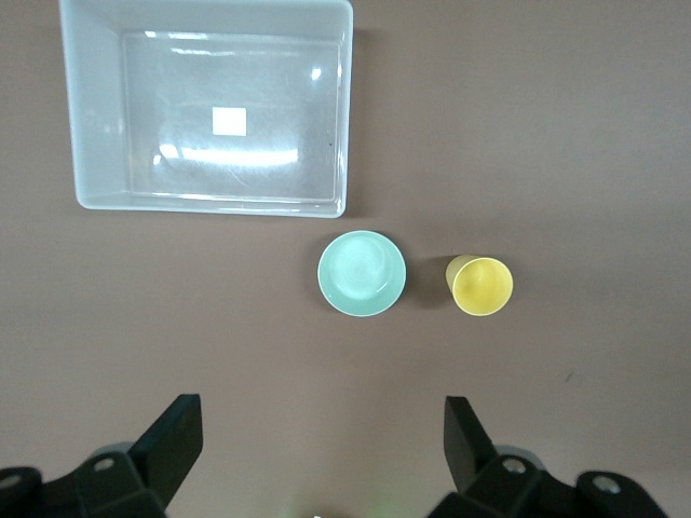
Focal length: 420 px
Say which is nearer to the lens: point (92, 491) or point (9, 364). point (92, 491)
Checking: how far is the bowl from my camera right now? 612 millimetres
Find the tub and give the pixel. (206, 204)
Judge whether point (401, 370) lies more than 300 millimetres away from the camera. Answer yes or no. yes
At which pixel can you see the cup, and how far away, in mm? (479, 286), 578 millimetres
